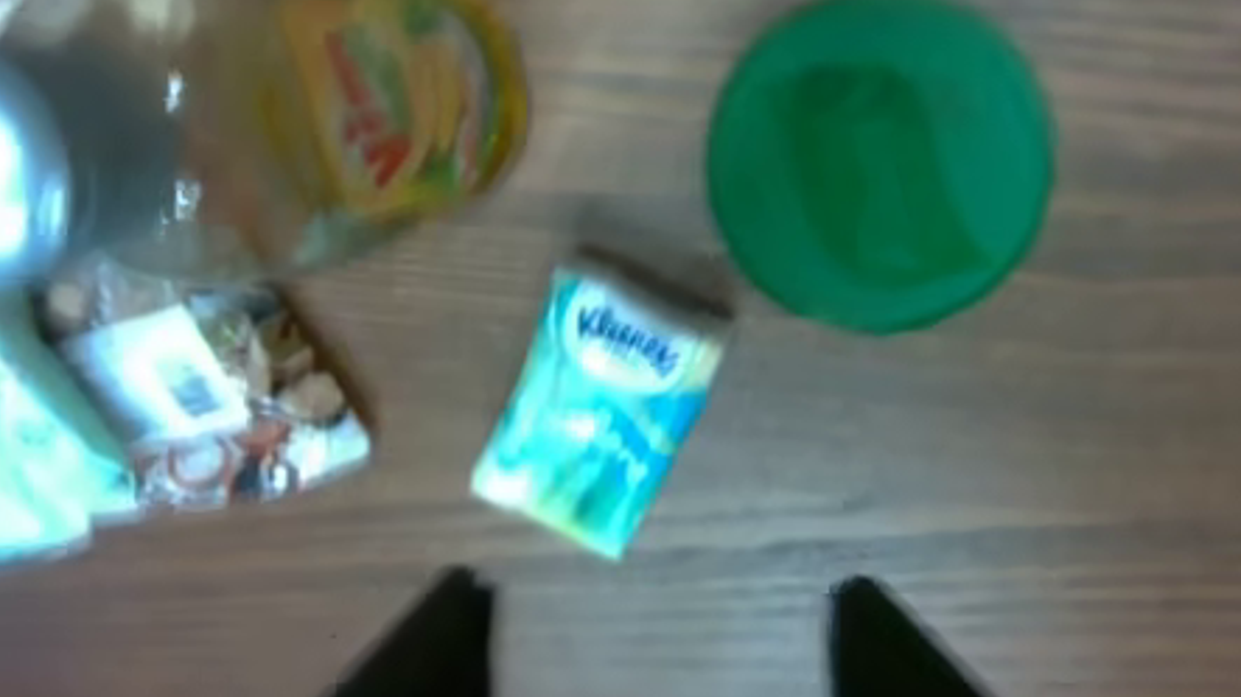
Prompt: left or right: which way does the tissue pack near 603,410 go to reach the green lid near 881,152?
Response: right

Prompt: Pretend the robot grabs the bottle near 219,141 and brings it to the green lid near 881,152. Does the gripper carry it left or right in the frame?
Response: right

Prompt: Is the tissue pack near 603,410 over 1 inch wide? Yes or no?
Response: yes

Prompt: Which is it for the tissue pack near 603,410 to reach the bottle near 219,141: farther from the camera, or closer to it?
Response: closer

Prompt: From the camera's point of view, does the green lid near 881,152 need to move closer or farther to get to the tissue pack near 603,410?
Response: farther

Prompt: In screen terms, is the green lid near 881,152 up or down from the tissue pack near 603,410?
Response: up

